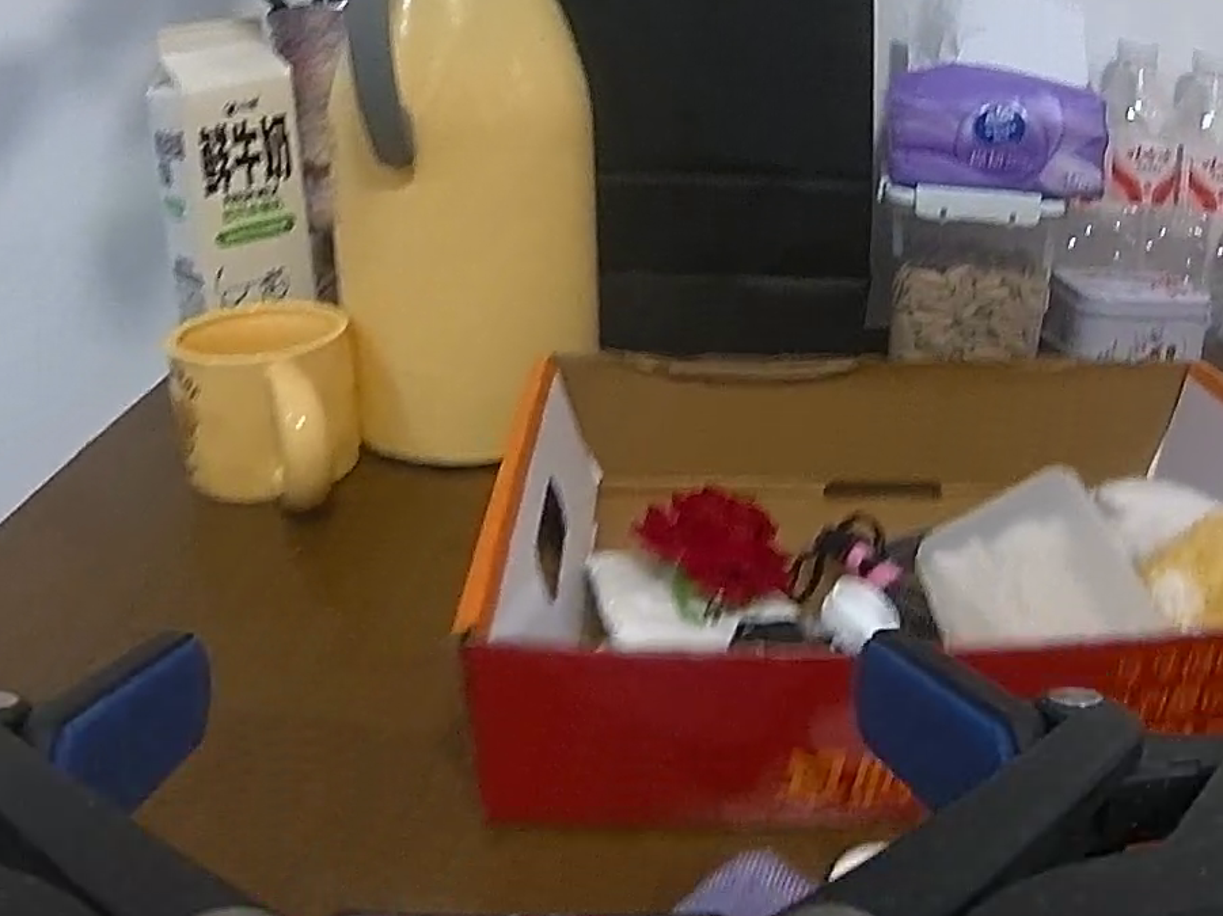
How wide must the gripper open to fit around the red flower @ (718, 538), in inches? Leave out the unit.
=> 2
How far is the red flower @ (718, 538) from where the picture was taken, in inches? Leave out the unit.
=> 14
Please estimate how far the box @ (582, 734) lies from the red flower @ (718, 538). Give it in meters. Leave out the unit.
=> 0.11
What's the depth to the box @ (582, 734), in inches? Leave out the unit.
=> 10
